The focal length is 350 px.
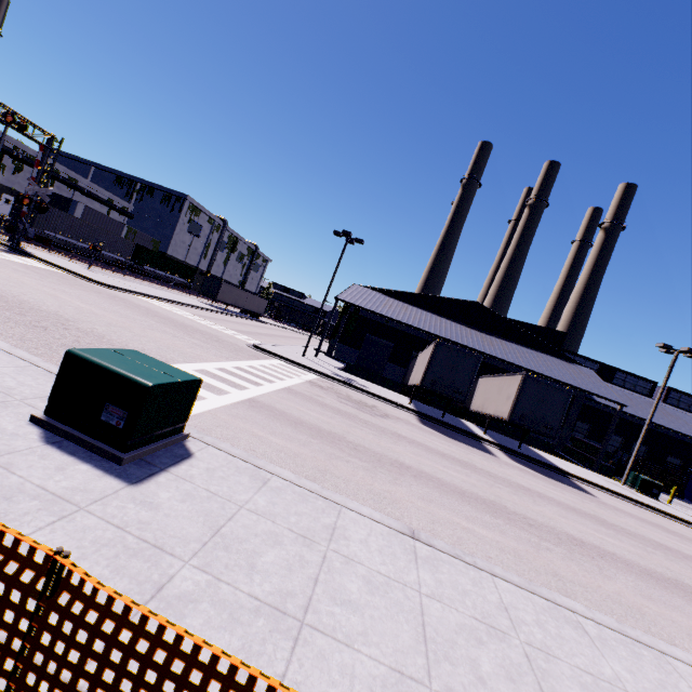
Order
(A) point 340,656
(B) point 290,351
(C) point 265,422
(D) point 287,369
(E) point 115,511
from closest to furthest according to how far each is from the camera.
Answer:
1. (A) point 340,656
2. (E) point 115,511
3. (C) point 265,422
4. (D) point 287,369
5. (B) point 290,351

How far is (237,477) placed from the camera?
17.5 ft

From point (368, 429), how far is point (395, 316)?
1820 centimetres

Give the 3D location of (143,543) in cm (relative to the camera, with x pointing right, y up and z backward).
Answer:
(-201, -195, -342)

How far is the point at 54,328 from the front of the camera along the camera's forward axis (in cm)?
1030

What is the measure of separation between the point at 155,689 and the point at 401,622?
111 inches

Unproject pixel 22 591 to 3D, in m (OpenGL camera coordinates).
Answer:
(-1.70, -1.29, -1.82)

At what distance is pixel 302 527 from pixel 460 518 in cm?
465

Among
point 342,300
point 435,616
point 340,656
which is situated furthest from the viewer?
point 342,300

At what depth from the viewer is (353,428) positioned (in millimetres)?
12016

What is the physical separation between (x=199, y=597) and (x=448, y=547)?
13.3 feet

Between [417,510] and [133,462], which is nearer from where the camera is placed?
[133,462]

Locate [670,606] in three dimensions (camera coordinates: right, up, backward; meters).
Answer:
(7.02, -5.62, -7.47)

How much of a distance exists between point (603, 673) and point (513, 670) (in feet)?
4.92

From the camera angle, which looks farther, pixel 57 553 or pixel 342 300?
pixel 342 300

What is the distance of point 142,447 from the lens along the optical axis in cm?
491

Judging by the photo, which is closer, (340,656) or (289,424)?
(340,656)

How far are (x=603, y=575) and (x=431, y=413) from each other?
14580 millimetres

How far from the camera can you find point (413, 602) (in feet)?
13.3

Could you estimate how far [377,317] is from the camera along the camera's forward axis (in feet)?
115

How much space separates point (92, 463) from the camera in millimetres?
4340

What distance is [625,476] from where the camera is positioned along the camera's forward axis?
23.4m

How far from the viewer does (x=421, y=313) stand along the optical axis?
33.0 metres
